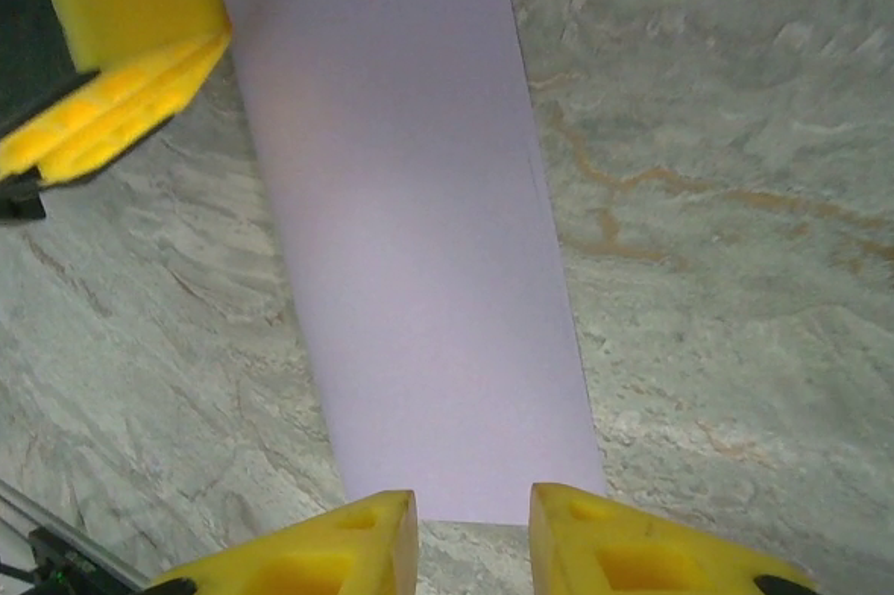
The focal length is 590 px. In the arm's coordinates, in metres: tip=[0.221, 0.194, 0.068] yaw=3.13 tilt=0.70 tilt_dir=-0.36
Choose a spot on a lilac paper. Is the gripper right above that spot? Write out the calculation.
Lilac paper: pixel (377, 47)
Going straight down, the gripper lands at: (623, 401)
Error right in the image ≈ -0.069 m
Error up in the image ≈ 0.084 m
Image right, in the arm's axes = (cos(yaw), sin(yaw)) = (cos(3.13), sin(3.13)) = (-1.000, 0.012)
Image up, in the arm's axes = (-sin(yaw), cos(yaw)) = (-0.012, -1.000)
Move = error right × image right + error up × image up = -0.069 × (-1.000, 0.012) + 0.084 × (-0.012, -1.000) = (0.068, -0.085) m
Goal = tip + move = (0.221, 0.194) + (0.068, -0.085) = (0.289, 0.109) m
Length of the move = √(0.068² + (-0.085)²) = 0.109 m
Lined up (within 0.02 m)? 0.109 ≥ 0.02, so no
